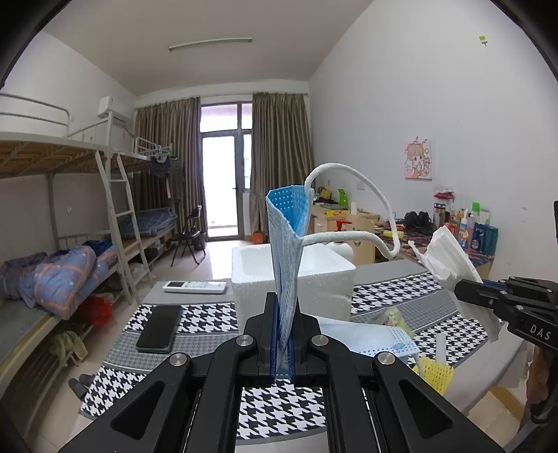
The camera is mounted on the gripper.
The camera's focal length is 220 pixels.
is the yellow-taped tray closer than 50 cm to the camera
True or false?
There isn't a yellow-taped tray in this view.
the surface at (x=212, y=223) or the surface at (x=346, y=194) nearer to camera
Of the surface at (x=212, y=223) and the surface at (x=346, y=194), the one in front from the camera's view is the surface at (x=346, y=194).
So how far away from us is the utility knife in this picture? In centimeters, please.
I can't spot any utility knife.
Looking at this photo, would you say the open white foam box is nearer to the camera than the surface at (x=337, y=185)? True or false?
true
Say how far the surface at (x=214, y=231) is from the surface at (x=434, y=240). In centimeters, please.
Taking depth into account, the surface at (x=214, y=231) and the surface at (x=434, y=240) are 397.8 cm apart.
